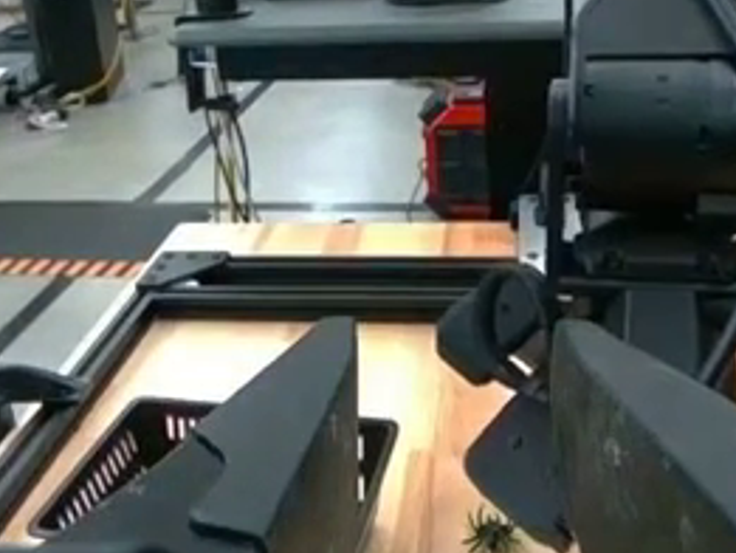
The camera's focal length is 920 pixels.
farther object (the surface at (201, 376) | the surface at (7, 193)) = surface at (7, 193)
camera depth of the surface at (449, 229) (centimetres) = 82.0
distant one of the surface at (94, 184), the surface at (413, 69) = surface at (94, 184)
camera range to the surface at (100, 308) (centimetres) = 250.4
